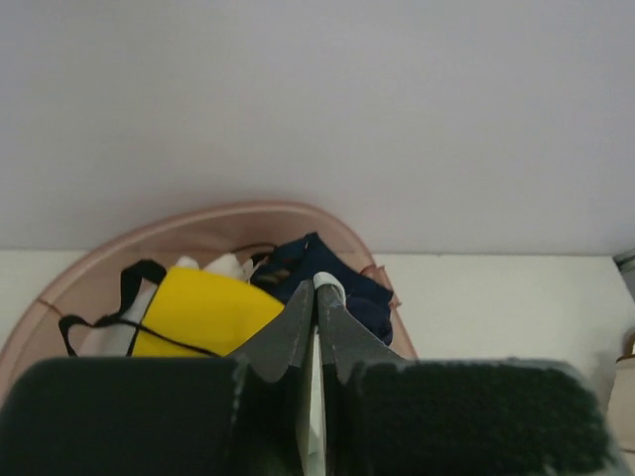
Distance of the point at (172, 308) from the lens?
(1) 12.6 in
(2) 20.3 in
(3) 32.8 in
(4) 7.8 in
1
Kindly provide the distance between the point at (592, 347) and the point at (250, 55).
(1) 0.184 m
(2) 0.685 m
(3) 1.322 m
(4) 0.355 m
2
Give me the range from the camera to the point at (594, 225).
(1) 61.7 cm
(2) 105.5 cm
1
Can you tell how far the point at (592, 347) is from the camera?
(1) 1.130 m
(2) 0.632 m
2
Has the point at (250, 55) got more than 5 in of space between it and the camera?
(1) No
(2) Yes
2
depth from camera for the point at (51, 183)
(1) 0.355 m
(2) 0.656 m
1
